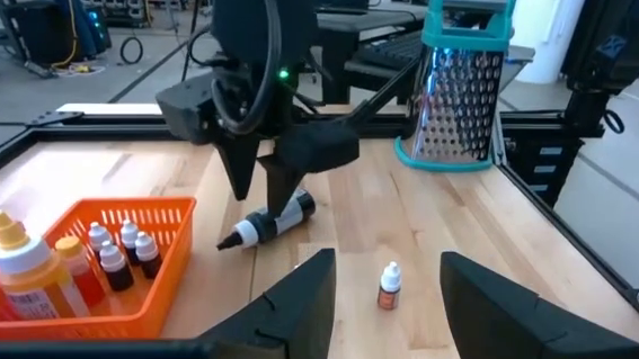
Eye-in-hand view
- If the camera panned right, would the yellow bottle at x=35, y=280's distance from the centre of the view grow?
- Yes.
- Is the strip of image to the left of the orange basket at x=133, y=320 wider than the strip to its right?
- No.
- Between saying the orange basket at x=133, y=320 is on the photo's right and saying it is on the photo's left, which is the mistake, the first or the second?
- The first.
